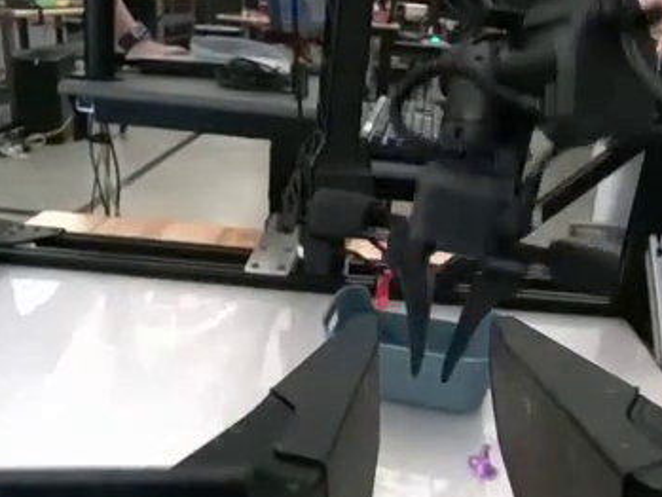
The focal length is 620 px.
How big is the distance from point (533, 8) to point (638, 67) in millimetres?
71

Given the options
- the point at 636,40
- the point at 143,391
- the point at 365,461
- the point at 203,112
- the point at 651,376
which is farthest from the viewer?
the point at 203,112

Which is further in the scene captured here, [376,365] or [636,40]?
[636,40]

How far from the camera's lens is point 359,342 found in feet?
0.305

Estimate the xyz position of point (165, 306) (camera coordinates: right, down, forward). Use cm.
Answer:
(-16.9, 5.9, 65.2)

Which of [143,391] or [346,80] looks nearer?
[143,391]

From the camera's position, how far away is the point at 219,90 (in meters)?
1.059

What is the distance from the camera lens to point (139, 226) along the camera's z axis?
82.5cm

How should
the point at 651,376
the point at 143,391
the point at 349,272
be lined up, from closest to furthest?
the point at 143,391 → the point at 651,376 → the point at 349,272

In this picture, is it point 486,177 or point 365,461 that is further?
point 486,177

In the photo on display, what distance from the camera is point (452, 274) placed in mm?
698

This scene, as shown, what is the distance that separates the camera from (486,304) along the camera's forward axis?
0.362m

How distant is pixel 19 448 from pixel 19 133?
4.089m

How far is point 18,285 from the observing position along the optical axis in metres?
0.678

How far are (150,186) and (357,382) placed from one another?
347.7cm

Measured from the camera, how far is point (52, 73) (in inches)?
162.52

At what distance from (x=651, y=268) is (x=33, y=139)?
410.9 cm

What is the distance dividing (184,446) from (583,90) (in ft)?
1.195

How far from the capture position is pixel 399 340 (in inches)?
23.33

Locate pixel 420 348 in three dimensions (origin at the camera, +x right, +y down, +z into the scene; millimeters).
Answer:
(56, 62, 382)

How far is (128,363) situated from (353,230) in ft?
0.831

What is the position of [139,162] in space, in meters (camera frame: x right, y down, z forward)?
(-1.135, -0.518, 3.763)

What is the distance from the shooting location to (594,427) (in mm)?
66
